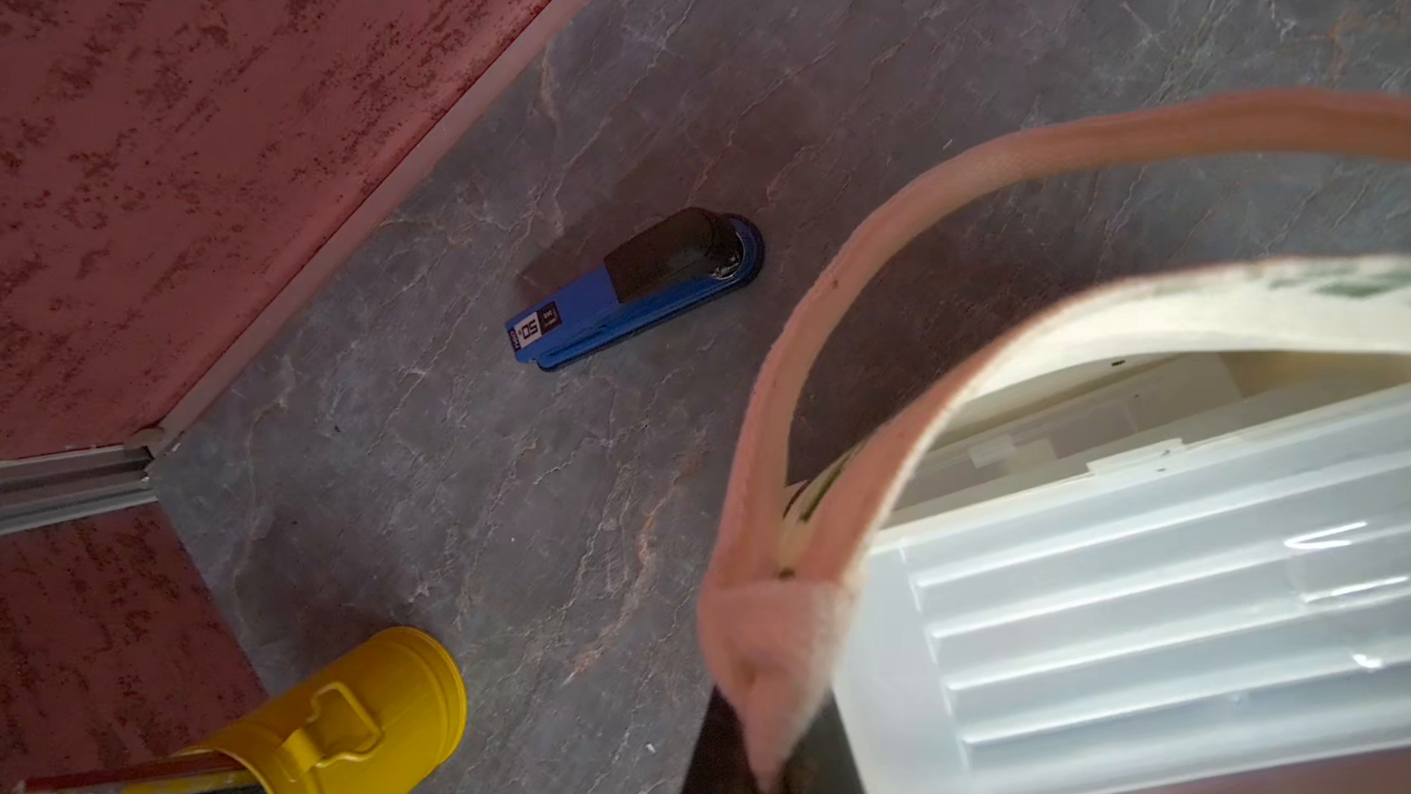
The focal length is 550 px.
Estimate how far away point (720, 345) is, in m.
0.33
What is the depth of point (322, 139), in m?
0.34
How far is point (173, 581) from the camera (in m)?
0.44
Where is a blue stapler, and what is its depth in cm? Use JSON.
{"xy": [636, 286], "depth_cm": 28.2}
